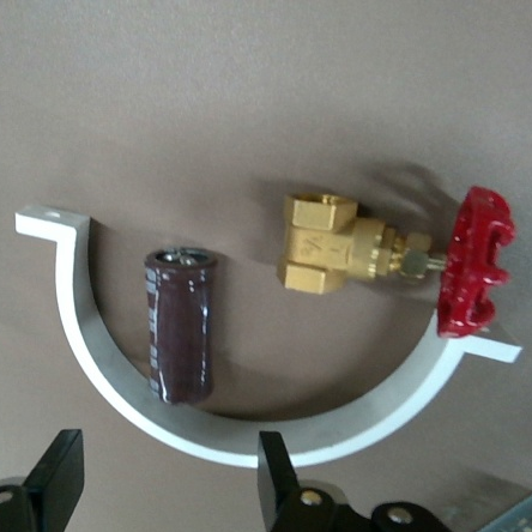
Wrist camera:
> Would a gripper moving from the electrolytic capacitor to the white curved bracket need to go rightward in the frame?
[1] yes [2] no
2
> Would a depth camera at this viewpoint give the red handwheel a lesser depth reading than the white curved bracket?
[1] no [2] yes
2
> Told to pick the object farther right in the photo, which should the robot choose: the electrolytic capacitor or the red handwheel?
[1] the electrolytic capacitor [2] the red handwheel
2
> To start with the rightmost of the two items in the image, which should the arm pick up, the red handwheel or the white curved bracket?
[1] the white curved bracket [2] the red handwheel
2
> Using top-left origin pixel coordinates, which of the white curved bracket or the red handwheel has the maximum vertical coordinate?
[1] the red handwheel [2] the white curved bracket
2
